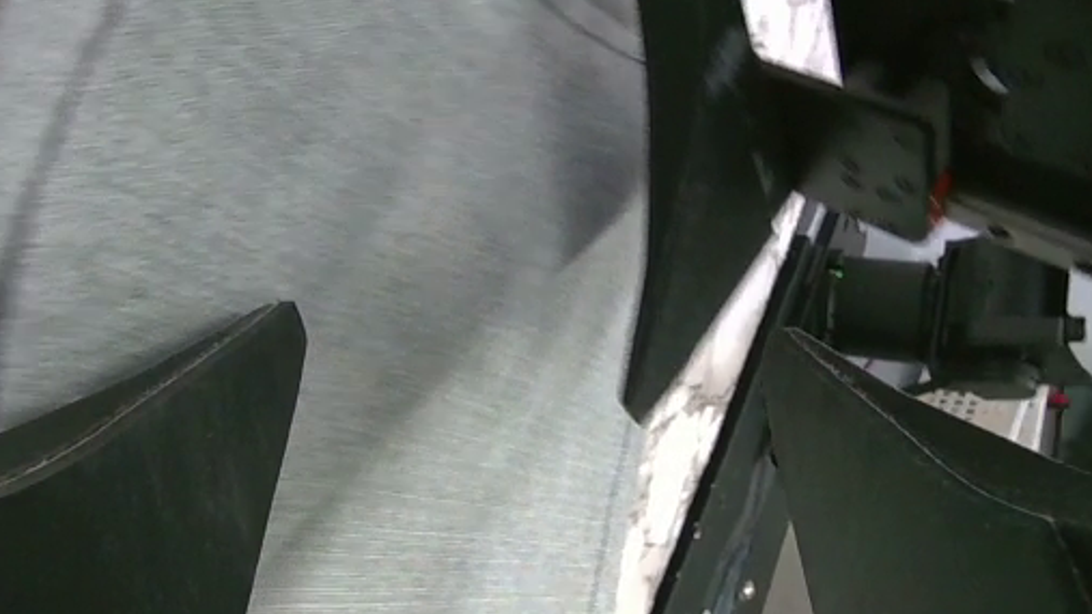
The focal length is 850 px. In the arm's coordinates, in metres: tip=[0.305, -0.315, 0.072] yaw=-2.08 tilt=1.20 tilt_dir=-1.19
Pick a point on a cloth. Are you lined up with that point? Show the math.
Cloth: at (309, 52)
Where the gripper would land, going straight down: (308, 321)
Gap right in the picture ≈ 0.000 m
Gap up in the picture ≈ 0.056 m
Picture right, in the arm's axes = (cos(yaw), sin(yaw)) = (cos(-2.08), sin(-2.08)) = (-0.487, -0.873)
Picture up, in the arm's axes = (-sin(yaw), cos(yaw)) = (0.873, -0.487)
Move = gap right × picture right + gap up × picture up = 0.000 × (-0.487, -0.873) + 0.056 × (0.873, -0.487) = (0.049, -0.027) m
Goal = tip + move = (0.305, -0.315) + (0.049, -0.027) = (0.354, -0.342) m
Length of the move = √(0.049² + (-0.027)²) = 0.056 m
Lined up (within 0.02 m)? 0.056 ≥ 0.02, so no
